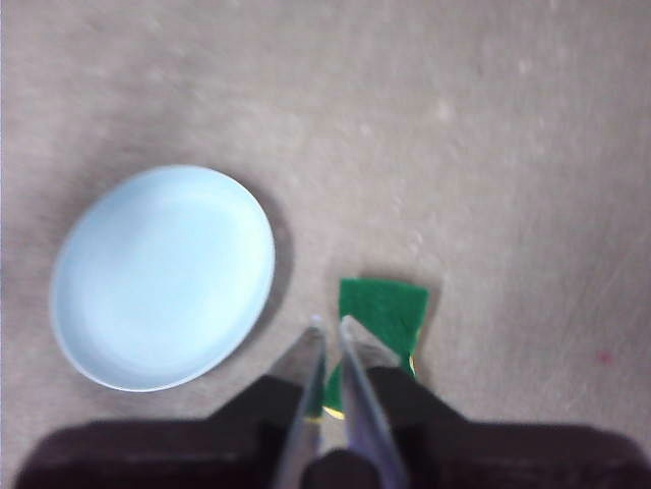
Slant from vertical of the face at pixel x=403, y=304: 69 degrees
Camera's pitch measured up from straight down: 25 degrees
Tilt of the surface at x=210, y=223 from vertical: 88 degrees
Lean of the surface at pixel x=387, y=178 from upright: 90 degrees
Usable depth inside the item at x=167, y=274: 1.9 cm
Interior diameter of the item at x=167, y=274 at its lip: 19.4 cm
